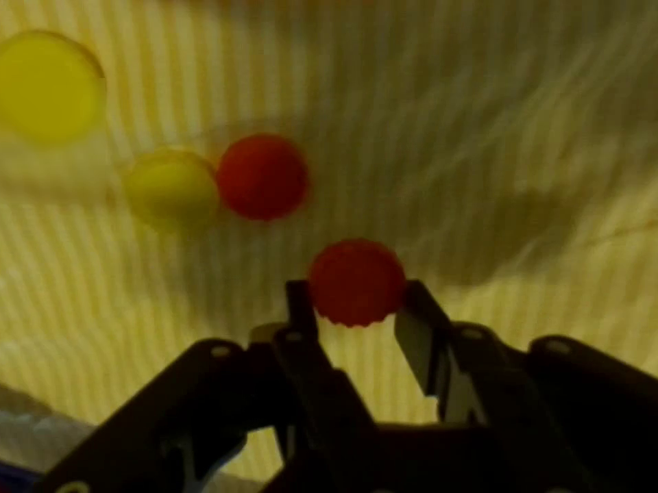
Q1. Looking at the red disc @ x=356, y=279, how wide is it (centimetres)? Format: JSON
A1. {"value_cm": 3.0}

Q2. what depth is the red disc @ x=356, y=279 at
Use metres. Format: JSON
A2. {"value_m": 0.158}

